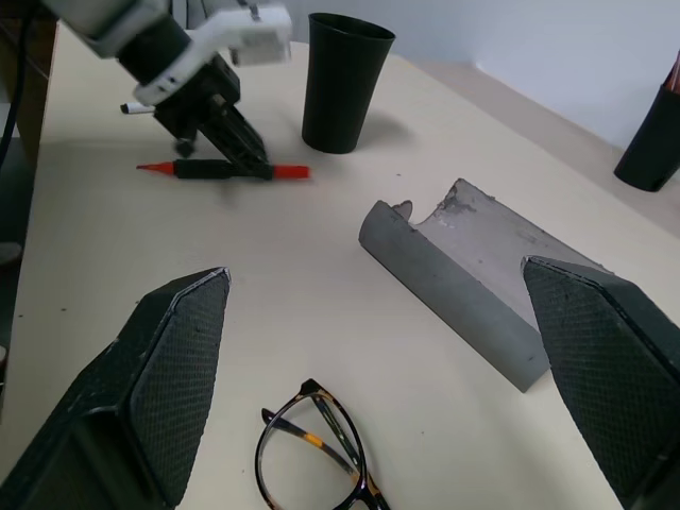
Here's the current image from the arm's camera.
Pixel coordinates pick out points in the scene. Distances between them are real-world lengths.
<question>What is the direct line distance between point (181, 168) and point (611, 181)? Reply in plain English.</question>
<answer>I'd say 53.1 cm.</answer>
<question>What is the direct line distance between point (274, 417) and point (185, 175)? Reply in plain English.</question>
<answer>I'd say 21.2 cm.</answer>
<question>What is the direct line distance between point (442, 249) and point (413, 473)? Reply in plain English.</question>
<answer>I'd say 18.5 cm.</answer>
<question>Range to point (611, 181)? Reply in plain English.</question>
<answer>The camera is 55.1 cm from point (611, 181).</answer>
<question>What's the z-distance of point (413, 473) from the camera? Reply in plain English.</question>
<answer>About 19.0 cm.</answer>
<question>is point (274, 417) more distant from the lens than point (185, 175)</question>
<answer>No.</answer>
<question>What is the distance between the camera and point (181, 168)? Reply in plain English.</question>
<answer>Its depth is about 32.8 cm.</answer>
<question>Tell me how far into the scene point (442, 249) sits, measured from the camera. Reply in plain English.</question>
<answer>It's 33.5 cm away.</answer>
